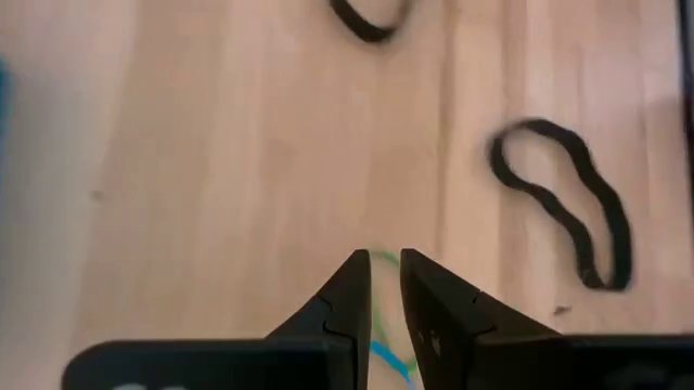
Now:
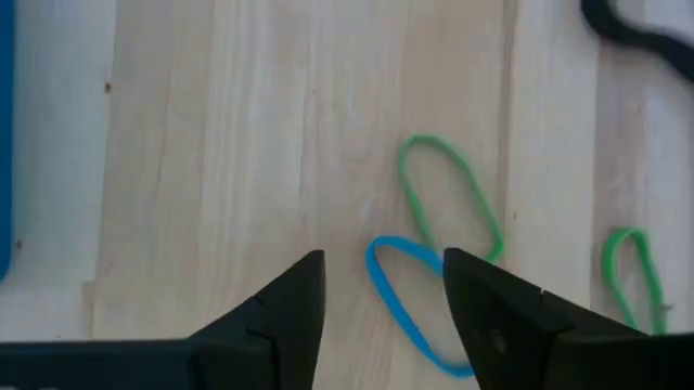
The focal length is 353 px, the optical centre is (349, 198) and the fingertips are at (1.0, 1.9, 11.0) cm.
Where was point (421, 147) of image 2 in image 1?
[375, 259]
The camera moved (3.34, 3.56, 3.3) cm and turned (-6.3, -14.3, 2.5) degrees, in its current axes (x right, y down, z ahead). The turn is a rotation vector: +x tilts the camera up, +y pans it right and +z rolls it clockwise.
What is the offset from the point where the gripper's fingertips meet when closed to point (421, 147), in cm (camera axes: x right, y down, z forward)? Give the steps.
Match in image 1: (375, 259)
Lens distortion: small
With the camera's turn undone = (375, 259) rotated by (6.3, 14.3, -2.5) degrees = (468, 218)
Parallax in y = 218 - 147 = 71 px
Pixels from centre = 218 - 198 = 20 px
Depth = (focal length × move down - pixels from centre × move ahead) / parallax = (353 × 3.56 - 20 × 3.3) / 71 = (1256.68 - 66) / 71 = 1190.68 / 71 = 16.8 cm
Right of the camera = (x - centre x) × depth / focal length = (421 - 349) × 16.8 / 353 = 3.4 cm
Down from the camera = (y - centre y) × depth / focal length = (147 - 198) × 16.8 / 353 = -2.4 cm
Offset = (right, down, depth) - fingertips = (3.4, -2.4, 16.8) - (1.0, 1.9, 11.0) = (2.4, -4.3, 5.8) cm
Between the fingers? no
